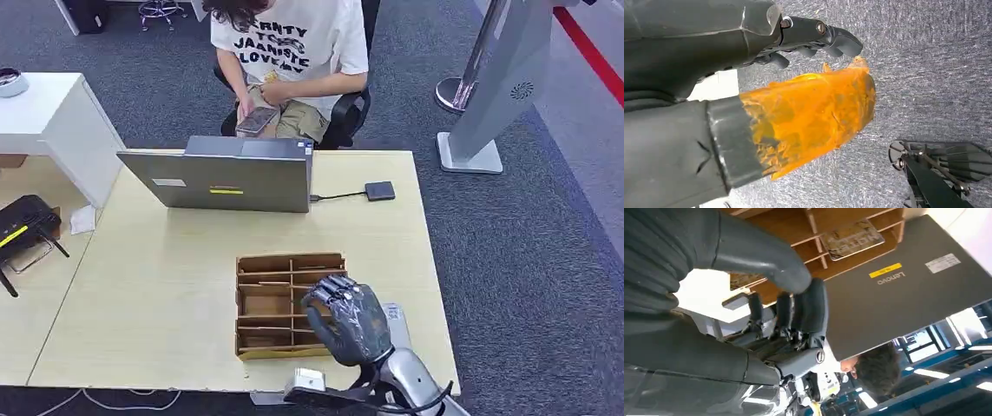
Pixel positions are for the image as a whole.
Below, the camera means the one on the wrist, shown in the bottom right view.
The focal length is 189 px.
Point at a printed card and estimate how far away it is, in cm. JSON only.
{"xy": [852, 239], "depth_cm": 19.3}
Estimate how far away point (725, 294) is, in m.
0.49
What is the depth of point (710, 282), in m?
0.41
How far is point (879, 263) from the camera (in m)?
0.42
